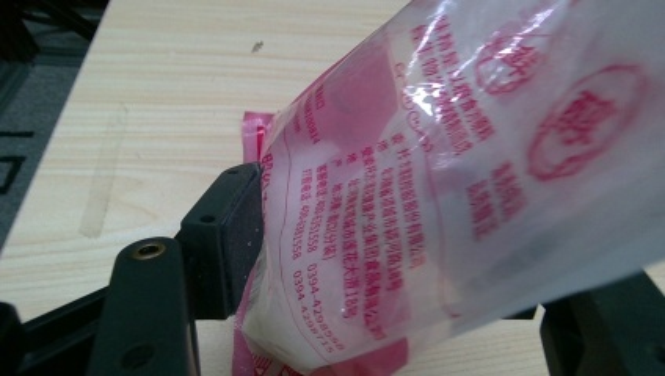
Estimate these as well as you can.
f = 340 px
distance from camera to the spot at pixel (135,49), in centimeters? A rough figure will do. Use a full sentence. The spot at pixel (135,49) is at a depth of 23 centimeters.
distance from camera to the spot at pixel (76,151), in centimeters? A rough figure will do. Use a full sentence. The spot at pixel (76,151) is at a depth of 18 centimeters.
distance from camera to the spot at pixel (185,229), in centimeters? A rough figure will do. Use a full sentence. The spot at pixel (185,229) is at a depth of 8 centimeters.
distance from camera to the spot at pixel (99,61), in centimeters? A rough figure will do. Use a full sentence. The spot at pixel (99,61) is at a depth of 22 centimeters.
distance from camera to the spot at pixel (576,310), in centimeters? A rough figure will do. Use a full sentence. The spot at pixel (576,310) is at a depth of 6 centimeters.
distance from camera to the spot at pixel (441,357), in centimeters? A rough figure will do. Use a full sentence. The spot at pixel (441,357) is at a depth of 15 centimeters.
